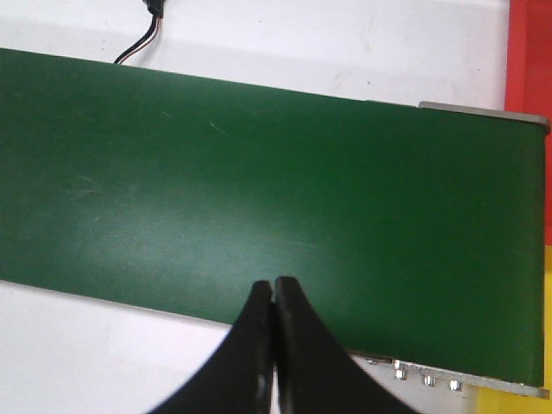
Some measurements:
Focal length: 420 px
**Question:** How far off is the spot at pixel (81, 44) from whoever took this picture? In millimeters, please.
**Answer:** 378 millimeters

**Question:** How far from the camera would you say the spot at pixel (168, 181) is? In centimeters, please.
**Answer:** 25.8 centimeters

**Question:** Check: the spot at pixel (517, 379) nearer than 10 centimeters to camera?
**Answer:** no

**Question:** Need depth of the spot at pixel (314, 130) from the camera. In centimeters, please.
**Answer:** 26.4 centimeters

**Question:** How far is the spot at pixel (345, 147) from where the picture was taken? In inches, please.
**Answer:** 10.2 inches

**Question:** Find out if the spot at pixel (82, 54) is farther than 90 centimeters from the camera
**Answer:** no

